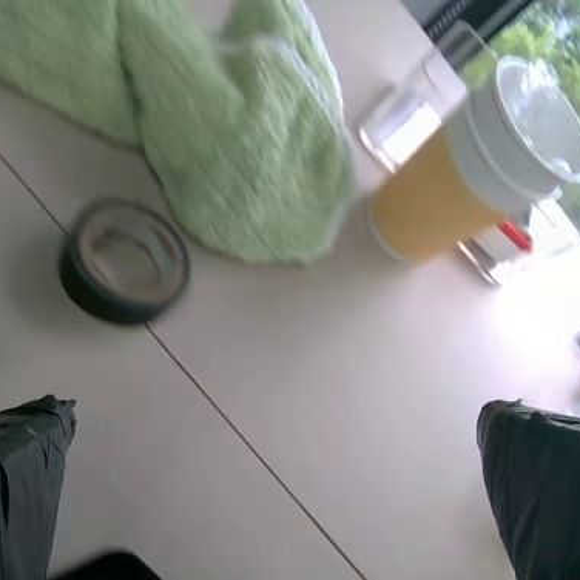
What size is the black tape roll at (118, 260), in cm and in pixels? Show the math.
Physical span ≈ 4.9 cm
Endpoints: (73, 230), (176, 300)
Span in the image = √((176 - 73)² + (300 - 230)²) = 125 px
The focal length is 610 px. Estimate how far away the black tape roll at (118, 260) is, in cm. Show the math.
Depth = focal length × physical span / span in the image = 610 × 4.9 / 125 = 23.9 cm
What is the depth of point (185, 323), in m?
0.268
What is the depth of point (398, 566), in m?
0.280
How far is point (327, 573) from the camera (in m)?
0.258
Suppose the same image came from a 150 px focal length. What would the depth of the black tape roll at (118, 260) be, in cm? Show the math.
Depth = focal length × physical span / span in the image = 150 × 4.9 / 125 = 5.9 cm
